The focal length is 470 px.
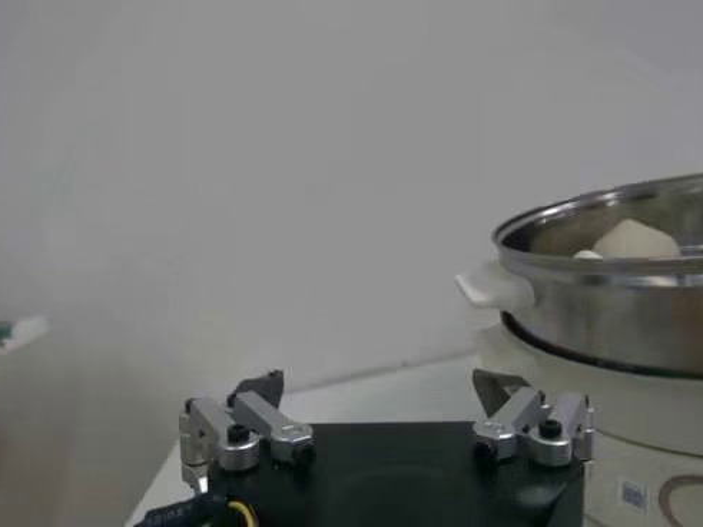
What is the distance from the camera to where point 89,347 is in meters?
0.698

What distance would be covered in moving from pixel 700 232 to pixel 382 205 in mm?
364

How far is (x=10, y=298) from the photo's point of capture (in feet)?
2.243

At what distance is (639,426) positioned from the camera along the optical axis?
292mm

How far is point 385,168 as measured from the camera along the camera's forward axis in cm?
64.7

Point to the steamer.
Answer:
(666, 308)

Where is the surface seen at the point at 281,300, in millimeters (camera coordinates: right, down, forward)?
(-102, 53, 683)

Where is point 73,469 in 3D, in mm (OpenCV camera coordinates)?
(-440, 325, 738)

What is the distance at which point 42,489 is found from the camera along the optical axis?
2.445ft

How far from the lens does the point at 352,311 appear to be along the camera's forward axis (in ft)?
2.250

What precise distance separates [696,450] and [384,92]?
51.3 cm

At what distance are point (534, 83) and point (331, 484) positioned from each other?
623 millimetres

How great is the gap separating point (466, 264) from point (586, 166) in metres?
0.211

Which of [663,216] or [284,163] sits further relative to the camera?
[284,163]

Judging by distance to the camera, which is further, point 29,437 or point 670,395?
point 29,437

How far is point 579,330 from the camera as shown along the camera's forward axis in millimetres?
303

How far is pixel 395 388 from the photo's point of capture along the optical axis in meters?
0.638
